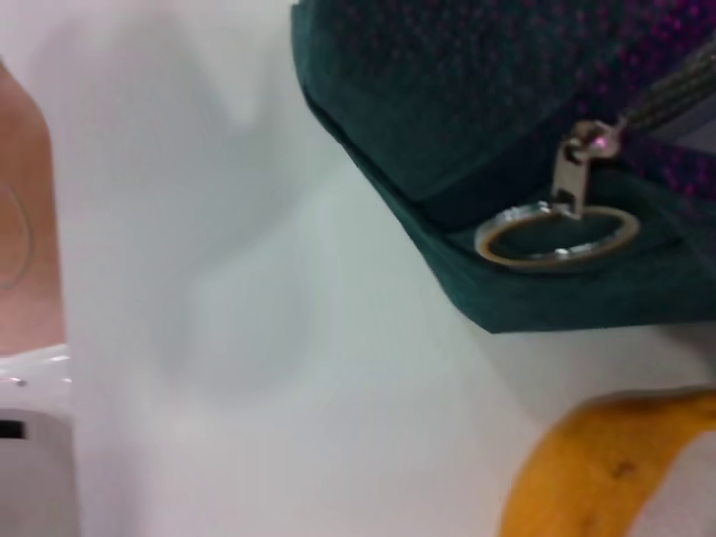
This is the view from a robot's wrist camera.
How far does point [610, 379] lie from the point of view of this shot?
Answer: Roughly 23.9 cm.
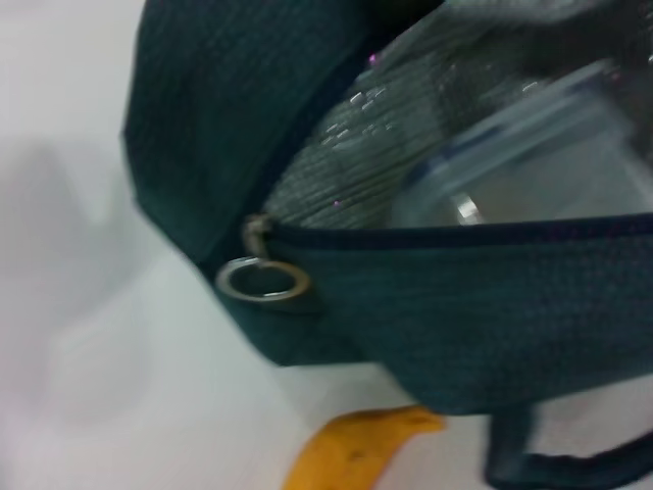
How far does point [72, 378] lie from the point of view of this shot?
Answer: Roughly 31.0 cm.
